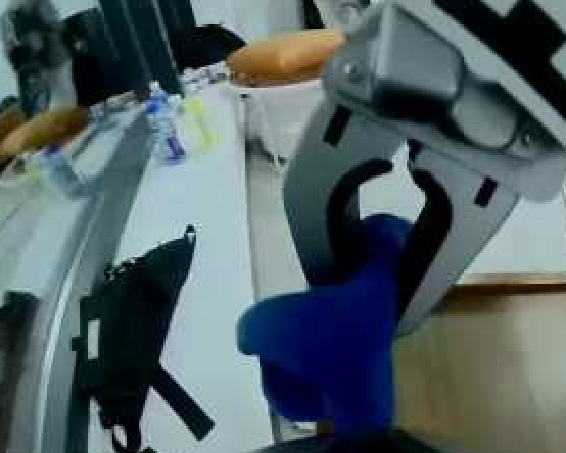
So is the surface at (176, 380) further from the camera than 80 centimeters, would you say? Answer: No
